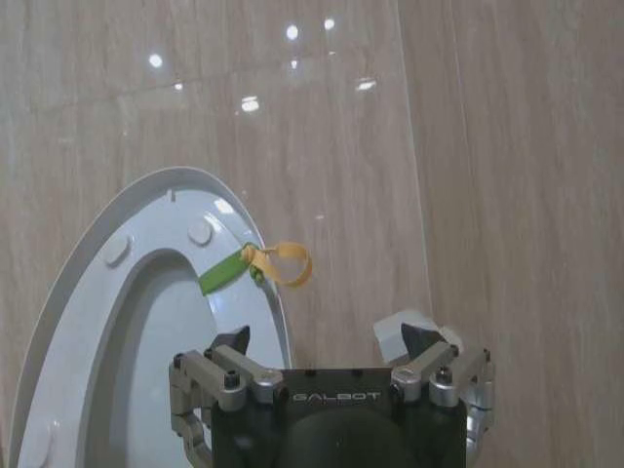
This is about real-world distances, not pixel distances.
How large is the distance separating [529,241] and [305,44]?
56.9 cm

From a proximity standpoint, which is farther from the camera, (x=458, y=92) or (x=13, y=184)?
(x=13, y=184)

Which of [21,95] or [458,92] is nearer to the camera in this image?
[458,92]

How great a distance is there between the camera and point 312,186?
2.377ft

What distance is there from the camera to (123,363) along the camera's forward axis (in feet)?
1.54

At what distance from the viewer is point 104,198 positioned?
0.75 metres

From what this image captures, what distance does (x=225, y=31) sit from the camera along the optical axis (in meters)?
0.75

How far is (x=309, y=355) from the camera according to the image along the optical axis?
0.70 m

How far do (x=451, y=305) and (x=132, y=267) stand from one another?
58.7cm

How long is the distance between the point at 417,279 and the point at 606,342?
0.39m

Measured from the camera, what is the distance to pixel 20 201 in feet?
2.47

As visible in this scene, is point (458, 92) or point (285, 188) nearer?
point (458, 92)

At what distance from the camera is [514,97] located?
409mm

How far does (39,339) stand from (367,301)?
57.0 centimetres

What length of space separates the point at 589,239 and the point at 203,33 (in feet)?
2.57

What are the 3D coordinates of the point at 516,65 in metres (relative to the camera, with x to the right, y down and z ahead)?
(0.254, -0.163, 0.400)

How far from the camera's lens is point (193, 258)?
1.450 feet

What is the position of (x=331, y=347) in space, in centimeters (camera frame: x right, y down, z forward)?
(3.3, 18.2, 69.8)

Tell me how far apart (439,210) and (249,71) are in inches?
19.40

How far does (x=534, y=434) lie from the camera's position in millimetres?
425

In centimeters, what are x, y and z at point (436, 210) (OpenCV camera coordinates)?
(26.0, -4.4, 68.4)
